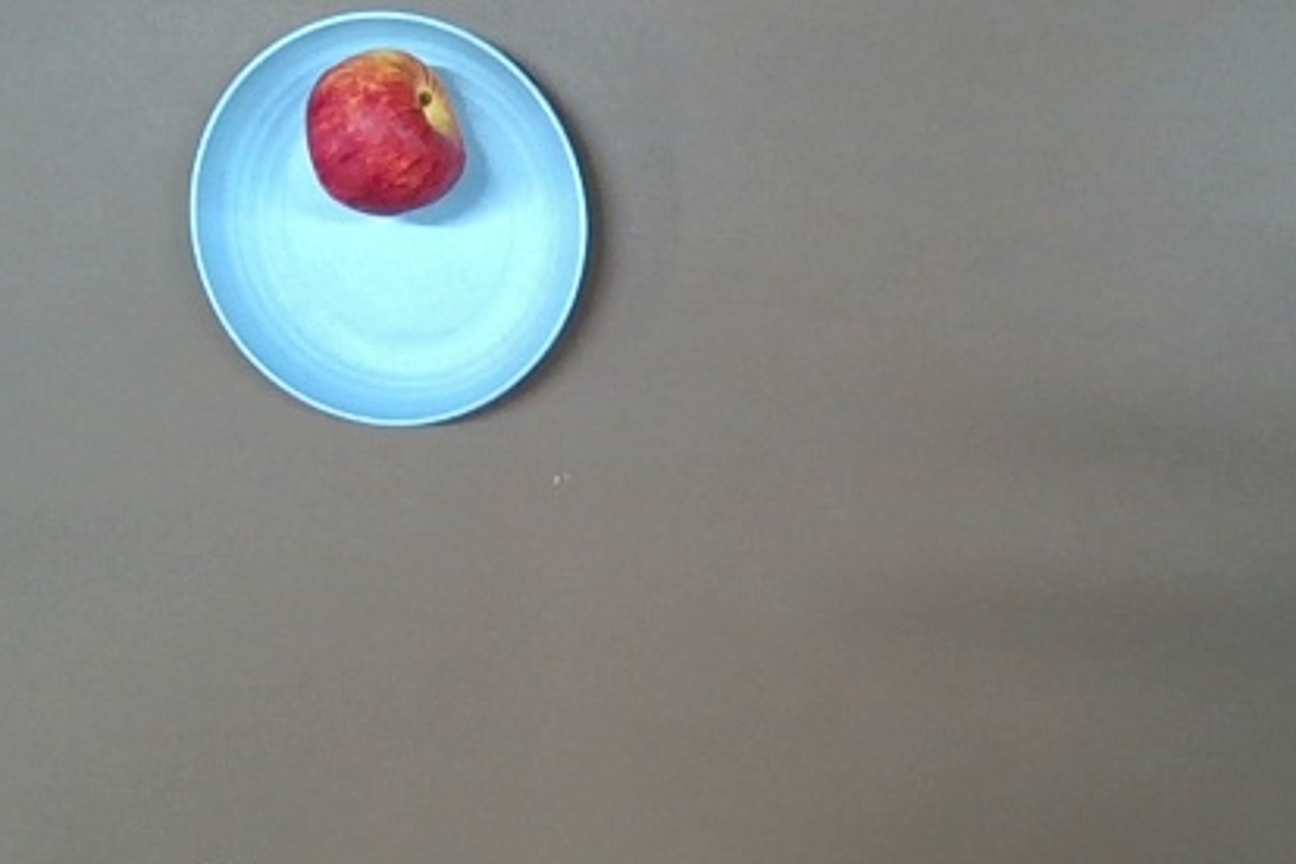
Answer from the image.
To centre the apple in the photo, should the apple be slid right or left, as seen from the camera?
=> right
After mirroring the image top-to-bottom, is the apple on the left or right side?
=> left
